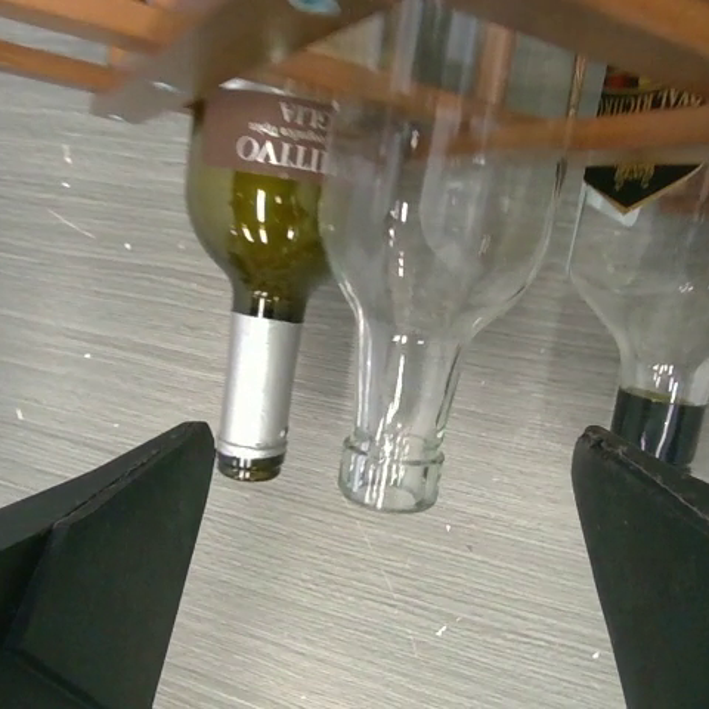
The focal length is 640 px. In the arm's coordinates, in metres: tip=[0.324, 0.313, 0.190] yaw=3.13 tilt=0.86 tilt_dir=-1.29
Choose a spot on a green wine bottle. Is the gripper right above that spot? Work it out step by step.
Green wine bottle: at (257, 136)
Spot straight below the gripper: (423, 420)
Offset right in the image: about -0.064 m
Offset up in the image: about 0.089 m
Image right, in the arm's axes = (cos(yaw), sin(yaw)) = (cos(3.13), sin(3.13)) = (-1.000, 0.012)
Image up, in the arm's axes = (-sin(yaw), cos(yaw)) = (-0.012, -1.000)
Move = offset right * image right + offset up * image up = -0.064 * (-1.000, 0.012) + 0.089 * (-0.012, -1.000) = (0.063, -0.090) m
Target = tip + move = (0.324, 0.313) + (0.063, -0.090) = (0.387, 0.223) m
Length of the move = sqrt(0.063^2 + (-0.090)^2) = 0.110 m
Lined up (within 0.02 m)? 0.110 >= 0.02, so no
